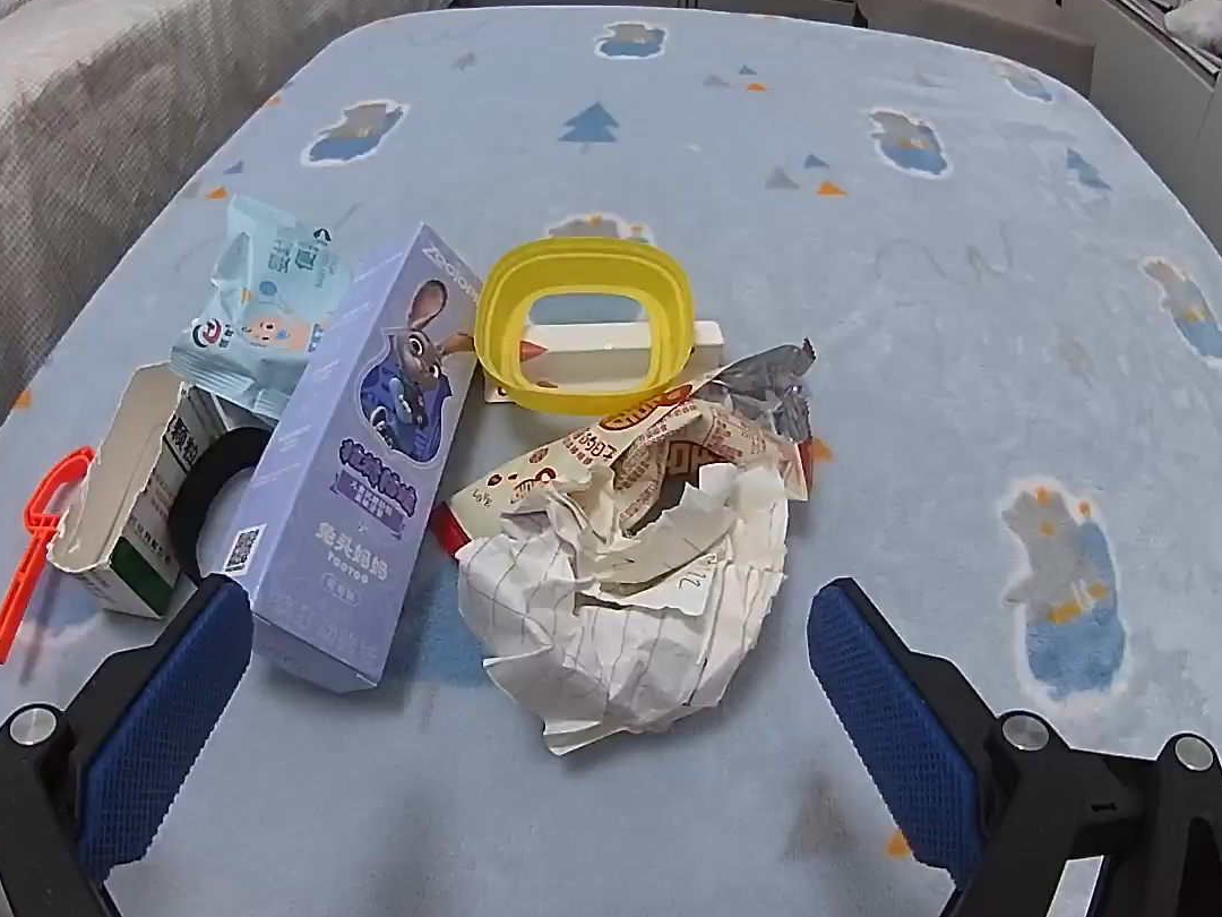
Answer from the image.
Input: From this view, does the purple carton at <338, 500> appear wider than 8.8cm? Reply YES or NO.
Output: NO.
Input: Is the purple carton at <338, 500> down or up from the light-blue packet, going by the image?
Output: Down.
